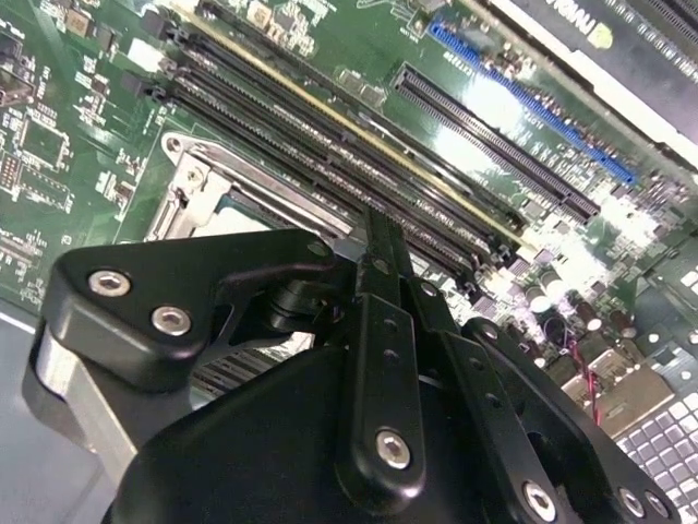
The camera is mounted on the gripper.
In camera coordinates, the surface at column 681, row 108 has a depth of 0.087 m.
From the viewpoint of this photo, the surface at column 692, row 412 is 0.159 m away.
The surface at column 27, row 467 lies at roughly 0.169 m from the camera.
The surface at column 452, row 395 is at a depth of 0.087 m.
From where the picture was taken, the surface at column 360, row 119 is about 0.156 m away.
